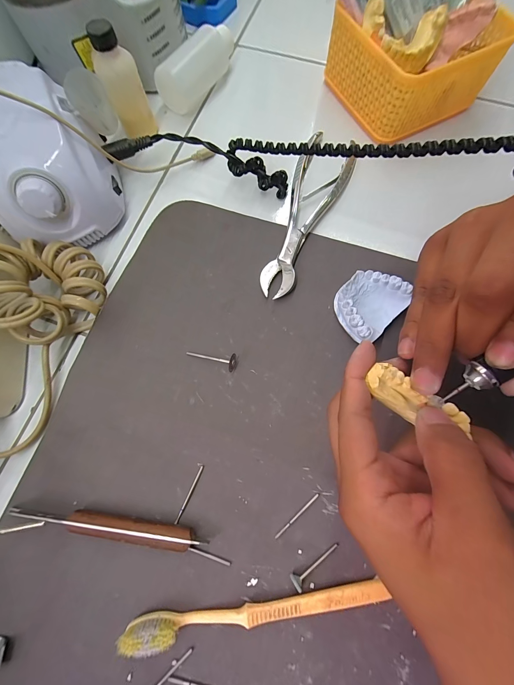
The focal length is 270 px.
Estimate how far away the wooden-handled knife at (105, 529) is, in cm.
19.9
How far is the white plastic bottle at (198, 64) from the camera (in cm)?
30.0
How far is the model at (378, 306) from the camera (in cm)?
23.7
